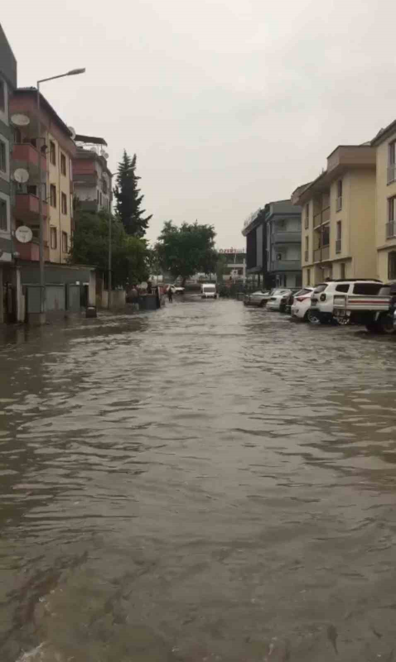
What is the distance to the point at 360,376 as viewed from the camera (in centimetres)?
1268

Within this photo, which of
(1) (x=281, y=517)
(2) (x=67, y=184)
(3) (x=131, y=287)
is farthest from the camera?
(3) (x=131, y=287)

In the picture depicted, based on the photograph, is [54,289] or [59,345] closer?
[59,345]

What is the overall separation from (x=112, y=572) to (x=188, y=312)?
137 feet

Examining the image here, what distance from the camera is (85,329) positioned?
27781mm

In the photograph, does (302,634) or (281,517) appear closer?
(302,634)

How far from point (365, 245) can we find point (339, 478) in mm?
39103

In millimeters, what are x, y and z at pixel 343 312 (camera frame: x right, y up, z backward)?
(5263, 666, -26297)

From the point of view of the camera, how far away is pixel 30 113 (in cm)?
3919

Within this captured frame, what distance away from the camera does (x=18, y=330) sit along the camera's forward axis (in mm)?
26438

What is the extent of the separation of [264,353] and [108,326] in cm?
1331

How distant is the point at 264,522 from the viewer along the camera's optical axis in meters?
4.84

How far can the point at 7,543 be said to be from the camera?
448 cm

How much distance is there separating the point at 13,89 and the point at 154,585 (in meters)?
32.7

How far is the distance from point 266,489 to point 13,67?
31665 mm

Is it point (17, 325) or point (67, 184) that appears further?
point (67, 184)

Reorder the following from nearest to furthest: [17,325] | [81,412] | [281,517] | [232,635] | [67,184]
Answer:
[232,635] → [281,517] → [81,412] → [17,325] → [67,184]

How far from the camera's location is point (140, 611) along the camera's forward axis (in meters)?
3.50

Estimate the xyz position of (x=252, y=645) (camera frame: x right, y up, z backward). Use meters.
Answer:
(0.24, -1.37, -3.17)

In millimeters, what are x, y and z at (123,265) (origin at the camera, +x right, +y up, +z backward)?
(-5547, 4840, -53969)

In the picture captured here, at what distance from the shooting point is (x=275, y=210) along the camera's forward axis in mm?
75125

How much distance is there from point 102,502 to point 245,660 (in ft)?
8.06

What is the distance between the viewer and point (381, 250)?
36250 millimetres
